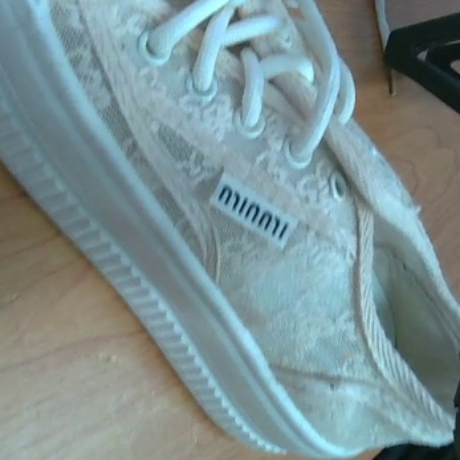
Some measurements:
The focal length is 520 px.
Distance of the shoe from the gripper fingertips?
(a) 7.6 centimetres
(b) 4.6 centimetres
a
